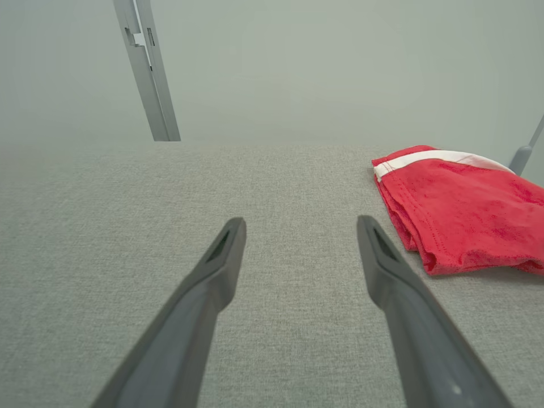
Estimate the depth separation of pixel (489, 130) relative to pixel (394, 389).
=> 54.3 centimeters
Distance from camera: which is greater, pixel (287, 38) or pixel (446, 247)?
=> Pixel (287, 38)
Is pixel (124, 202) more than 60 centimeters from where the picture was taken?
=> Nope
